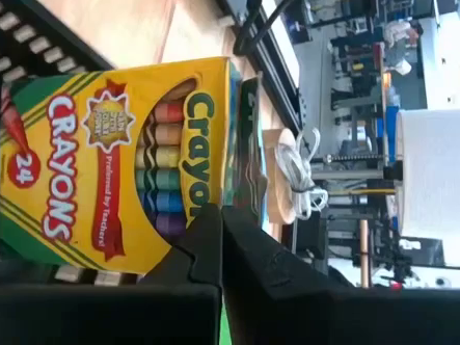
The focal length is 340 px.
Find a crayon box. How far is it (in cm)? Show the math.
Position in the image: (123, 163)
Endpoints: (109, 270), (118, 71)
Apparent size = √((118 − 109)² + (270 − 71)²) = 199 px
Physical size ≈ 7.7 cm
Distance = focal length × physical size ÷ apparent size = 340 × 7.7 ÷ 199 = 13.2 cm
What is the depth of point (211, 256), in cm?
7.1
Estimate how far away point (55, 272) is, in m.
0.18
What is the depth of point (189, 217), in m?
0.12
